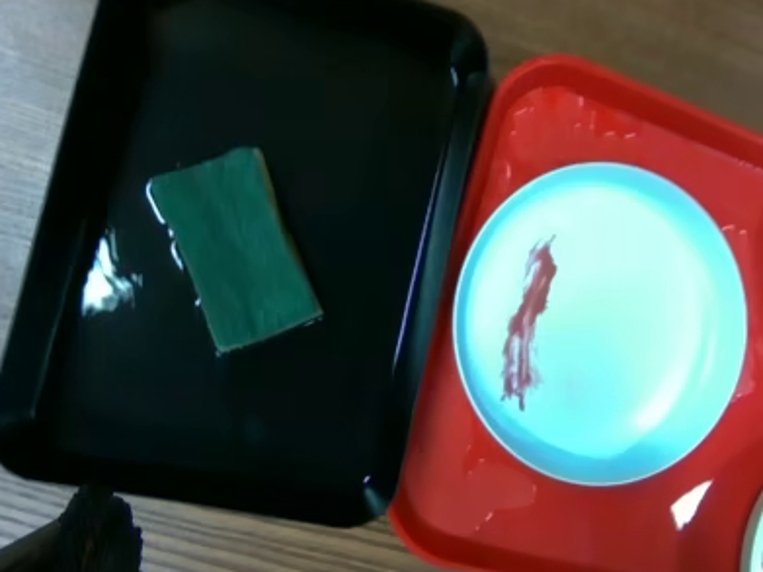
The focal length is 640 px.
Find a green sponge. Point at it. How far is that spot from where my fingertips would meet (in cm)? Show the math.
Where the fingertips would meet: pixel (445, 530), depth ≈ 9.5 cm
Green sponge: pixel (233, 248), depth ≈ 30.9 cm
Forward = object depth - fingertip depth = 30.9 - 9.5 = 21.4 cm
Right of the fingertips ≈ -10.6 cm
Down from the fingertips ≈ -6.2 cm
Total distance = sqrt(forward^2 + right^2 + down^2) = sqrt(21.4^2 + (-10.6)^2 + (-6.2)^2) = 24.7 cm
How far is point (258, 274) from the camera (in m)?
0.31
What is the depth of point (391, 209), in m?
0.36
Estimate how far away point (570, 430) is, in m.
0.38
